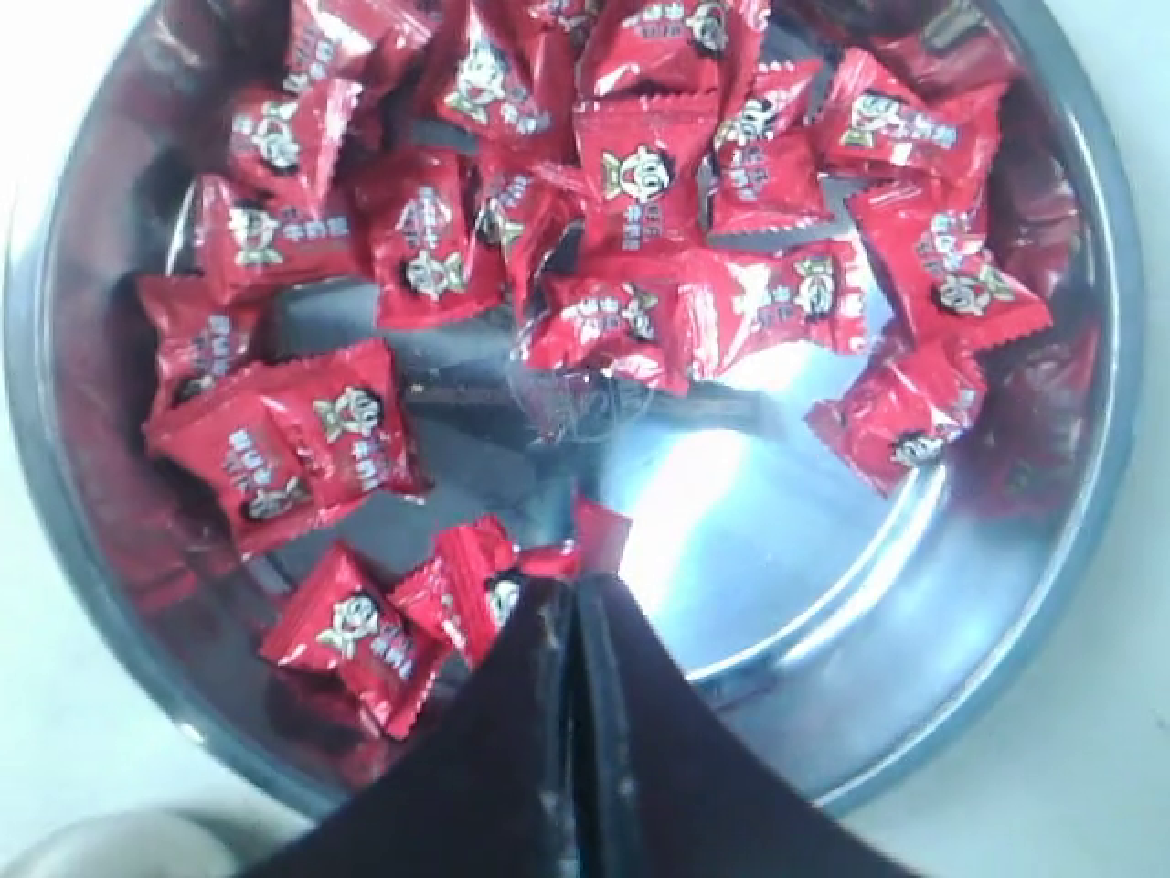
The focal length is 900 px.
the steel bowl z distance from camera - 23.1 centimeters
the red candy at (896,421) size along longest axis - 3.7 centimeters
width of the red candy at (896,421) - 2.6 centimeters
